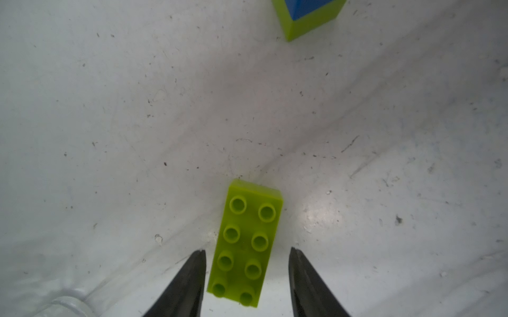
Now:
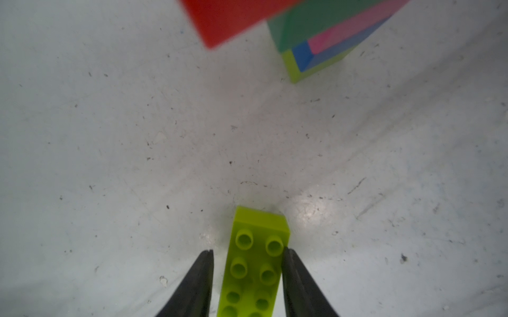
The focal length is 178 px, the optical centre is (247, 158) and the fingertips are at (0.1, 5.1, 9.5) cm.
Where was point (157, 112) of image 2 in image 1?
[158, 70]
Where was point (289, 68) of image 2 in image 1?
[284, 27]
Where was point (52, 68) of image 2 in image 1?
[64, 29]
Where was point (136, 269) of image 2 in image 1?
[132, 227]
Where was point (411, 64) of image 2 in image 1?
[403, 22]
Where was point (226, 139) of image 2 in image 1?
[223, 97]
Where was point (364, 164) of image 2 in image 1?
[358, 122]
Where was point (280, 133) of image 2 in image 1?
[274, 91]
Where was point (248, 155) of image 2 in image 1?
[243, 112]
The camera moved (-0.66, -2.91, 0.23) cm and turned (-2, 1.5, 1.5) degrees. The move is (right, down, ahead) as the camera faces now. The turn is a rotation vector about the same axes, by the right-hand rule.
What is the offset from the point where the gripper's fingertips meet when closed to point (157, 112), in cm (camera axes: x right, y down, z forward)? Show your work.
Same point in image 1: (158, 70)
Lens distortion: small
Without the rotation = (158, 70) rotated by (2, -1.5, -1.5) degrees = (148, 63)
Shift in y = 63 − 112 = -49 px
Pixels from centre = 63 − 158 = -95 px
Depth = (focal length × move down − pixels from centre × move ahead) ÷ shift = (178 × (-2.91) − (-95) × 0.23) ÷ (-49) = (-517.98 − (-21.85)) ÷ (-49) = -496.13 ÷ (-49) = 10.1 cm
Right of the camera = (x − centre x) × depth ÷ focal length = (157 − 247) × 10.1 ÷ 178 = -5.1 cm
Down from the camera = (y − centre y) × depth ÷ focal length = (112 − 158) × 10.1 ÷ 178 = -2.6 cm
Offset = (right, down, depth) − fingertips = (-5.1, -2.6, 10.1) − (0.1, 5.1, 9.5) = (-5.2, -7.7, 0.6) cm
Would closing now pinch that exact spot? no
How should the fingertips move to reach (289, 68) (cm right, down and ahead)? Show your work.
Same point in image 1: (284, 27)
Lens distortion: small
Without the rotation = (284, 27) rotated by (2, -1.5, -1.5) degrees = (277, 17)
Shift in y = 17 − 68 = -51 px
Pixels from centre = 17 − 158 = -141 px
Depth = (focal length × move down − pixels from centre × move ahead) ÷ shift = (178 × (-2.91) − (-141) × 0.23) ÷ (-51) = (-517.98 − (-32.43)) ÷ (-51) = -485.55 ÷ (-51) = 9.5 cm
Right of the camera ≈ 2.3 cm
Down from the camera ≈ -4.5 cm
Offset = (right, down, depth) − fingertips = (2.3, -4.5, 9.5) − (0.1, 5.1, 9.5) = (2.2, -9.6, 0.0) cm
Would closing now pinch that exact spot? no
